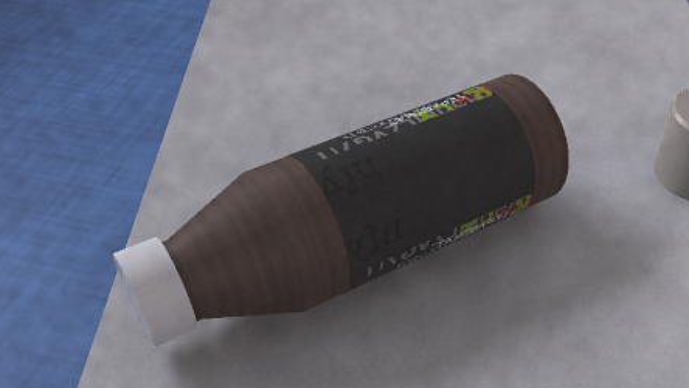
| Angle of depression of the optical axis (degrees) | 41 |
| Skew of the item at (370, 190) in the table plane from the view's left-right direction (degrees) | 29 |
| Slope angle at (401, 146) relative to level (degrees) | 13 |
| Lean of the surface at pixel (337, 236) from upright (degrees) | 32 |
